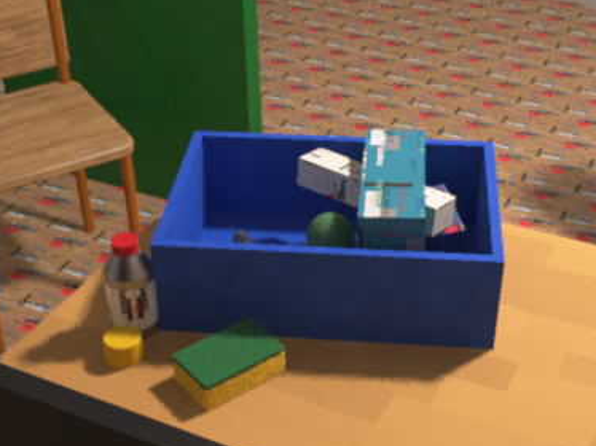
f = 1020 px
Quick one: depth of the ball @ 330,231? Answer in a sentence.
Answer:
Relative to the camera, the ball @ 330,231 sits at a depth of 117.0 cm.
Relative to the camera, is the cylinder @ 123,346 farther off than point 90,254? Return a boolean.
Answer:
false
I'd like the distance from the camera to the bottle @ 131,285. Answer in a sentence.
Answer:
The bottle @ 131,285 has a depth from the camera of 111.8 cm.
How far does the camera sit from the box @ 392,191? Answer in a sentence.
Answer:
The estimated depth of the box @ 392,191 from the camera is 113.4 cm.
What is the distance between the camera and point 56,268? Answer in a sentence.
Answer:
The estimated depth of point 56,268 from the camera is 274.4 cm.
What is the distance between the camera and point 260,368? Answer in a sentence.
Answer:
The distance from the camera to point 260,368 comes out to 108.5 cm.
Now find how far the box @ 392,191 is from the ball @ 330,231. Answer in a sentence.
Answer:
The estimated distance from the box @ 392,191 to the ball @ 330,231 is 8.8 cm.
